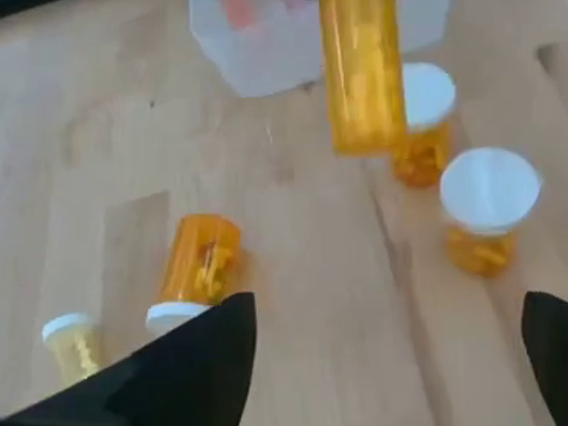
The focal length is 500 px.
Query: Before approaching the slim bottle at (359, 5), how far must I move horizontally and vertically to be lined up?
Result: left: 0.7 centimetres, then up: 6.7 centimetres
Query: What's the sideways correction so the jaws line up with the small orange medicine bottle at (420, 156)?
Result: right: 3.3 centimetres
Query: Would you say the big white cap at (490, 180) is less than 30 centimetres from the gripper's fingertips?
Result: yes
Query: Along the tool's pointing axis, how far past the tip is the slim bottle at (359, 5)?
Result: 5.0 centimetres
Query: if the hand moves 30 centimetres straight ahead, does it still fall short of the small orange medicine bottle at (420, 156)
Result: no
